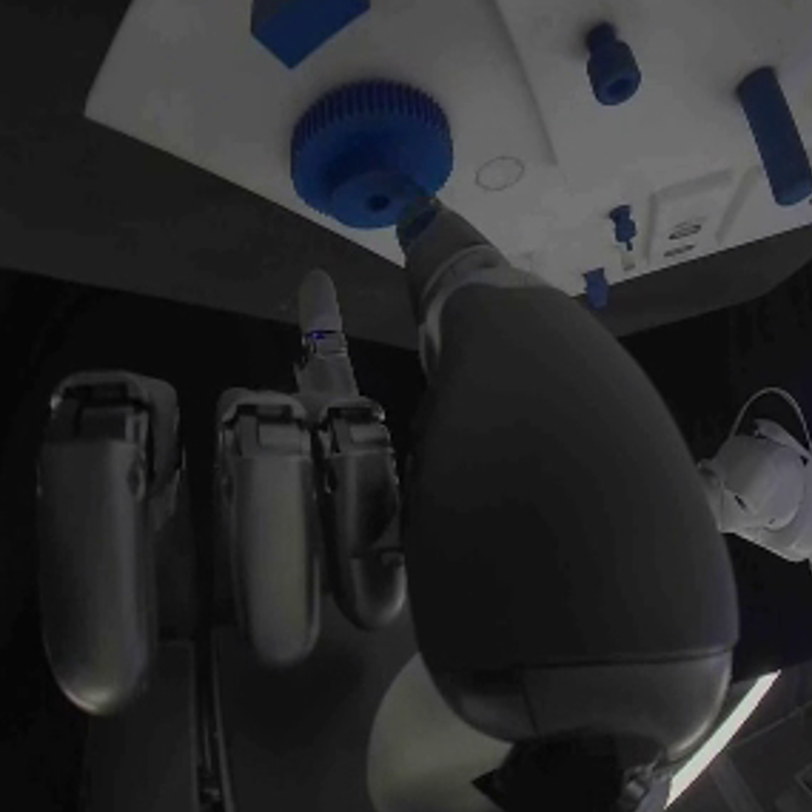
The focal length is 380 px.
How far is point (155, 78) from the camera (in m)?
0.088
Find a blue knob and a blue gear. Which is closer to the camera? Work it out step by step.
Blue knob: pixel (613, 72), depth ≈ 7.8 cm
Blue gear: pixel (366, 149), depth ≈ 11.8 cm
Compare the depths: 7.8 < 11.8
Answer: blue knob
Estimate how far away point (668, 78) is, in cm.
9.5
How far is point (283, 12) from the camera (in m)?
0.058
